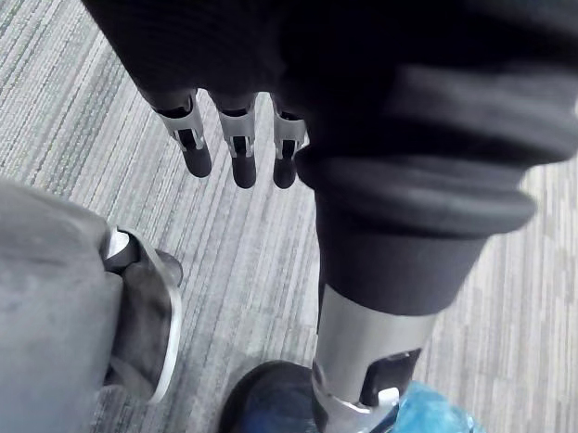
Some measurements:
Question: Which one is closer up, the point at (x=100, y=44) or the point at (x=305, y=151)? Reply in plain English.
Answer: Comparing the point at (x=100, y=44) with the point at (x=305, y=151), the nearer to the camera is the point at (x=305, y=151).

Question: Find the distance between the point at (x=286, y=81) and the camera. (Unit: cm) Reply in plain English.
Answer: Seen from the camera, the point at (x=286, y=81) lies at a depth of 6.2cm.

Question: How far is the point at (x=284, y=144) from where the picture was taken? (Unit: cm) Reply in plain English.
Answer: The distance from the camera to the point at (x=284, y=144) is 14.2cm.

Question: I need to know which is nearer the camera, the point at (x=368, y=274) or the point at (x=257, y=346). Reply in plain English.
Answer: Between the point at (x=257, y=346) and the point at (x=368, y=274), the nearer to the camera turns out to be the point at (x=368, y=274).

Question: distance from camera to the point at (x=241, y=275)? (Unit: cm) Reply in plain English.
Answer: In camera coordinates, the point at (x=241, y=275) has a depth of 41.6cm.

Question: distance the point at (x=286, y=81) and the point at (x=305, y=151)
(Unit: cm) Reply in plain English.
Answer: Taking depth into account, the point at (x=286, y=81) and the point at (x=305, y=151) are 1.6cm apart.

